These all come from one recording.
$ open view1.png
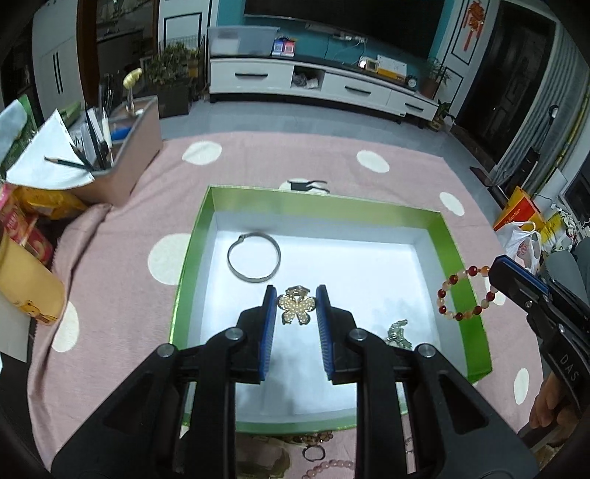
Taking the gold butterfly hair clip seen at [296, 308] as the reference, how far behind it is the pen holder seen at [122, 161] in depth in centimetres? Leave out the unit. 11.6
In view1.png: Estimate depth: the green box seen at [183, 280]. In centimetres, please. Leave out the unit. 14.8
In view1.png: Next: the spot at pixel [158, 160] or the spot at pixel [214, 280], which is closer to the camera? spot at pixel [214, 280]
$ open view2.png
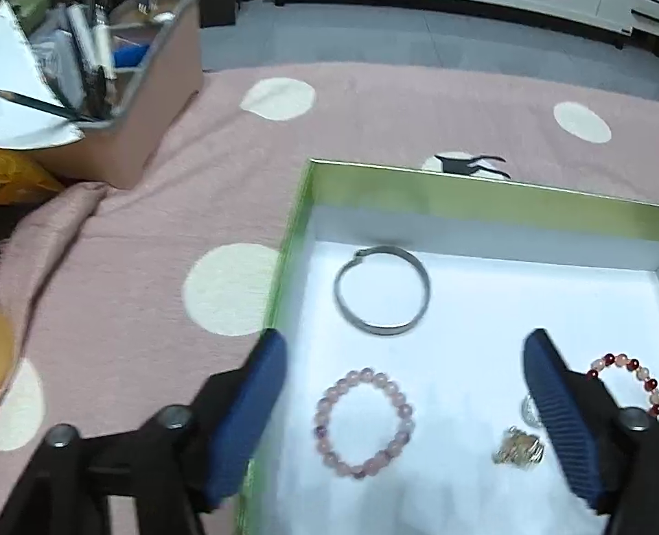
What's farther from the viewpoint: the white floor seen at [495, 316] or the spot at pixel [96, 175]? spot at pixel [96, 175]
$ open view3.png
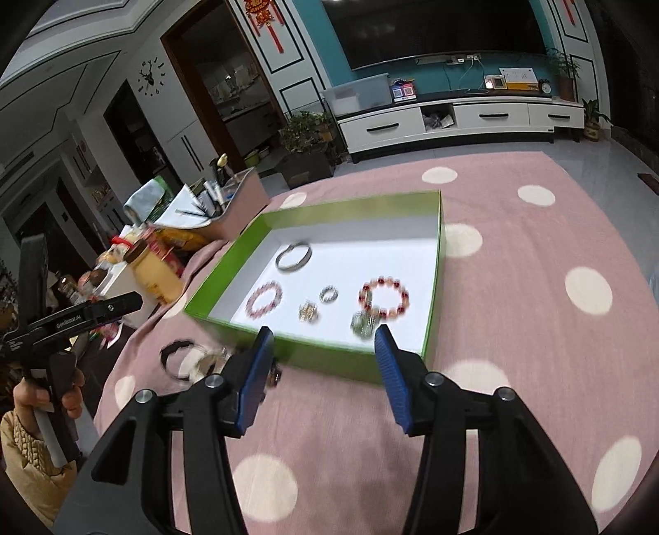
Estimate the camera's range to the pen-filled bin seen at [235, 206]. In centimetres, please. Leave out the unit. 53.4
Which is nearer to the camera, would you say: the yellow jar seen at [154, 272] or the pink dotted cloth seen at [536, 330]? pink dotted cloth
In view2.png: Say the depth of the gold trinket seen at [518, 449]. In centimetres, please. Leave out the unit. 19.5
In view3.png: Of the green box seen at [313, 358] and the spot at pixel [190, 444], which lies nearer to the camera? spot at pixel [190, 444]
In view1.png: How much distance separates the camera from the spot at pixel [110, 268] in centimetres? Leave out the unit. 20.5
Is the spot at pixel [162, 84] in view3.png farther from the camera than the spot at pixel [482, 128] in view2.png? Yes.
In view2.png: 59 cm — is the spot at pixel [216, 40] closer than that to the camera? No.
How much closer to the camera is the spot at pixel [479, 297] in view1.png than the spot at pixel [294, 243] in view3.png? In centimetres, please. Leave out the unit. 15.6
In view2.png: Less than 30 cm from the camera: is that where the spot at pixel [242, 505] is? Yes.
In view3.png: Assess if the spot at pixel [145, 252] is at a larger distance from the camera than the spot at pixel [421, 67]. No.
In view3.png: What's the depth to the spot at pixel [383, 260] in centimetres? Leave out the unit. 32.1
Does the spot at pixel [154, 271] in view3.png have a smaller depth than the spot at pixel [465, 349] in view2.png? No.
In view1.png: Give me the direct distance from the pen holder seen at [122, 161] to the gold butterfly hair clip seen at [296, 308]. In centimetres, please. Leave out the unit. 30.1
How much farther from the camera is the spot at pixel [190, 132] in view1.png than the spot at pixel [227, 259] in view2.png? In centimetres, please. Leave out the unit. 89.1
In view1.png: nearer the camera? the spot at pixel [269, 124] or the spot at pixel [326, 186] spot at pixel [326, 186]
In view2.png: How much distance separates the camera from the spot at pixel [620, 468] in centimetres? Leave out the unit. 5.8
